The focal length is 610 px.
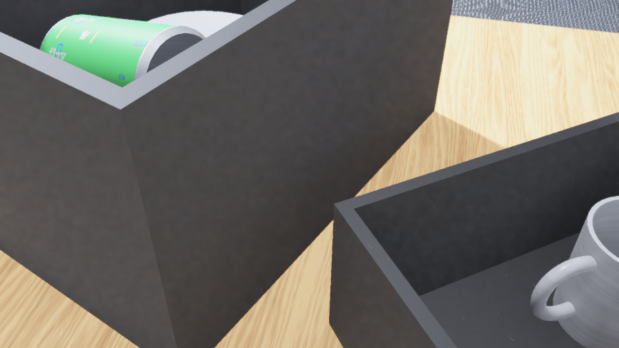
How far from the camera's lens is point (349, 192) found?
532 mm

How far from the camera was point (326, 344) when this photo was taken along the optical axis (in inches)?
17.03

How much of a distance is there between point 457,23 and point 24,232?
1.919 feet

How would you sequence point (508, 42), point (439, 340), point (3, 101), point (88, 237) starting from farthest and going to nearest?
1. point (508, 42)
2. point (88, 237)
3. point (3, 101)
4. point (439, 340)

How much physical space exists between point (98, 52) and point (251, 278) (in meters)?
0.184

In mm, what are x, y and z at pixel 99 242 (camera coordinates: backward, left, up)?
(-365, 125, -41)

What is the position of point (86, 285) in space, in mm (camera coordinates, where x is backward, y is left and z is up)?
(-422, 153, -77)

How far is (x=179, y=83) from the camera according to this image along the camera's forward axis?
0.960 ft

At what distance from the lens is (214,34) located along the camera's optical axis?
318 millimetres

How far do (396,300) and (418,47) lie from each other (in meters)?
0.284

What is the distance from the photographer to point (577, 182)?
46.0 cm

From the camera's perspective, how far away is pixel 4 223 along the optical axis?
0.452 m

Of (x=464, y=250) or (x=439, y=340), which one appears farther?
(x=464, y=250)

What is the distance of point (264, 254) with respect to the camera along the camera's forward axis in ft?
1.445

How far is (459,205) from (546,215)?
0.334ft

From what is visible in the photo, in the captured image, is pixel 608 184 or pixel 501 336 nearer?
pixel 501 336

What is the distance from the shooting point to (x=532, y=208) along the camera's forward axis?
0.455 metres
